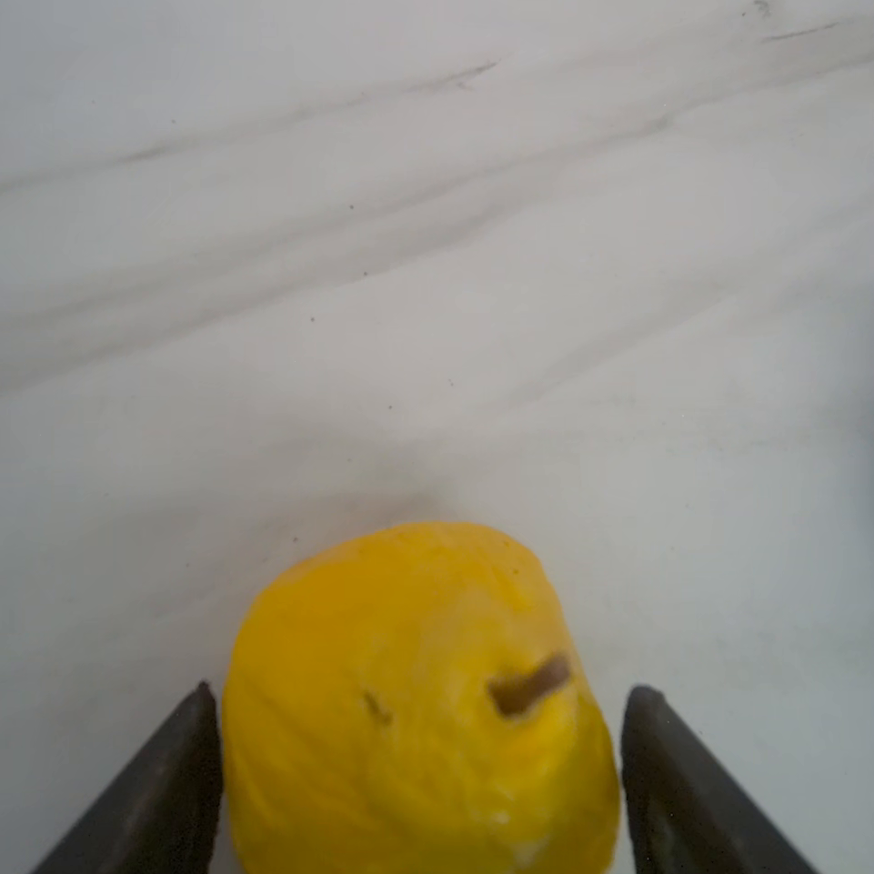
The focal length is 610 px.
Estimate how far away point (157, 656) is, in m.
0.103
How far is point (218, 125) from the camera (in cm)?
14.6
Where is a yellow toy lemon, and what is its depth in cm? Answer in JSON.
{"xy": [424, 796], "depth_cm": 6.8}
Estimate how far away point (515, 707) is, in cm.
7.4
